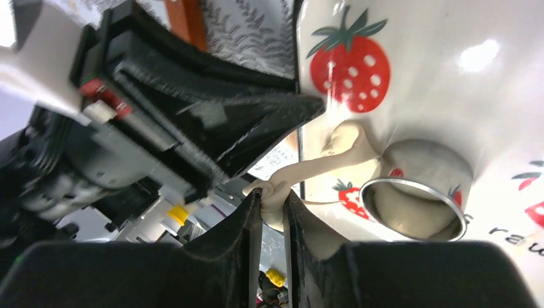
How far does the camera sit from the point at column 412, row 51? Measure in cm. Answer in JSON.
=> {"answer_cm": 13.2}
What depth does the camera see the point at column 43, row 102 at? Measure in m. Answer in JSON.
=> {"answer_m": 0.101}
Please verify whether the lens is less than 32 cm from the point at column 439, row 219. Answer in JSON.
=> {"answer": true}
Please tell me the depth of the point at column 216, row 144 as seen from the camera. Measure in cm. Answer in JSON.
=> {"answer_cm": 16.4}
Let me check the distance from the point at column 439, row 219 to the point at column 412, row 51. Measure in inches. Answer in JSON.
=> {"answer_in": 4.2}
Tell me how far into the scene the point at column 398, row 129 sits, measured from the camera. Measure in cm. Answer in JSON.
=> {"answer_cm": 17.0}
